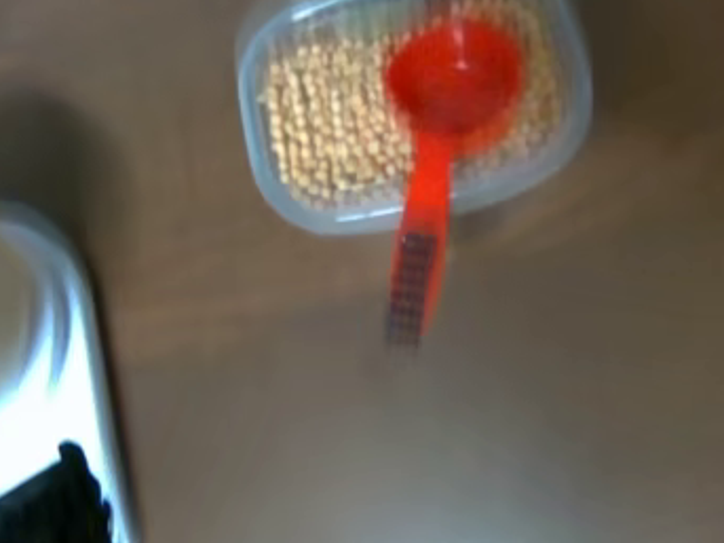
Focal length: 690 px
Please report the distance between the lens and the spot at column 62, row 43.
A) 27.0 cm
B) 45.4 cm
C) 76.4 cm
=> B
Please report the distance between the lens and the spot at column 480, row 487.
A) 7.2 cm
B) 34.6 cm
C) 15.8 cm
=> B
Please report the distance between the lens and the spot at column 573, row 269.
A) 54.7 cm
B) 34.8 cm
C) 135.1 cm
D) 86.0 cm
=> B
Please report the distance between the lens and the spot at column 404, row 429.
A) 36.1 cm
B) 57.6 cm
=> A
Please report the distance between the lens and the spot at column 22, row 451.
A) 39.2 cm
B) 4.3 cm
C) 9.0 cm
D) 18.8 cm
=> A
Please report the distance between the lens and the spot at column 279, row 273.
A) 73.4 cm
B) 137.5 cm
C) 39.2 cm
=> C
